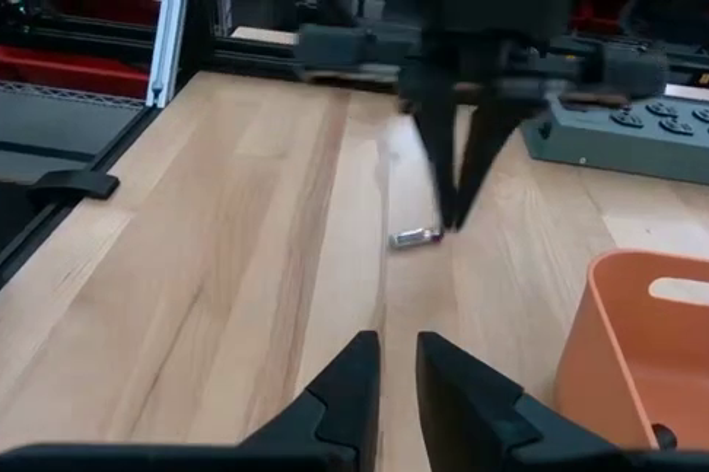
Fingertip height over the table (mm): 132
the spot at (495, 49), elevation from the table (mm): 151
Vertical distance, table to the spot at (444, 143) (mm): 102
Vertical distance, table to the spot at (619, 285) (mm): 61
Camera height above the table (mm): 218
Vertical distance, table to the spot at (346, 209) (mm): 0
